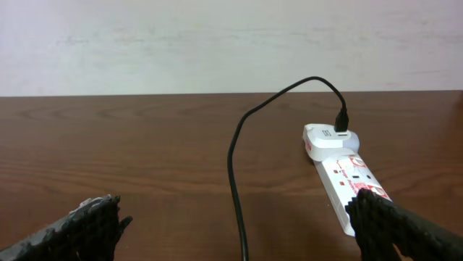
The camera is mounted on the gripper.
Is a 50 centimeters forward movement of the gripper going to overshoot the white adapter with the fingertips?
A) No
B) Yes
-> B
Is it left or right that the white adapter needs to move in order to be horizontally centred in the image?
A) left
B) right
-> A
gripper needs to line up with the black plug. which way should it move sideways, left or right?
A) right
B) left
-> A
